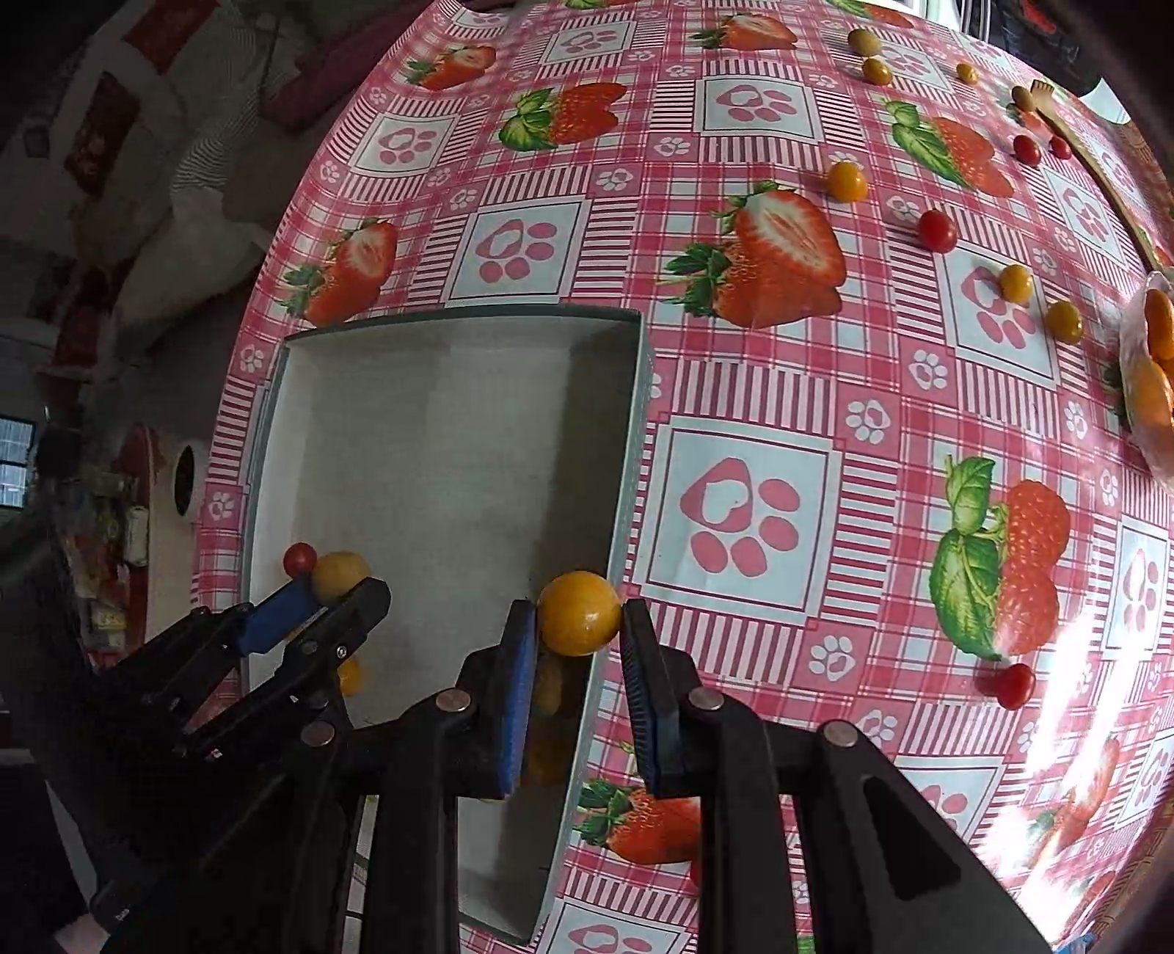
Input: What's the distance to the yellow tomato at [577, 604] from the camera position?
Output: Maybe 11 cm.
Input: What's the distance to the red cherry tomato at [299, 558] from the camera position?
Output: Maybe 21 cm.
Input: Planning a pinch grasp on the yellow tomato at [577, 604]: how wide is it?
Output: Just about 2 cm.
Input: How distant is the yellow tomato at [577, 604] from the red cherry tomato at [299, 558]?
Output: About 18 cm, straight-line.
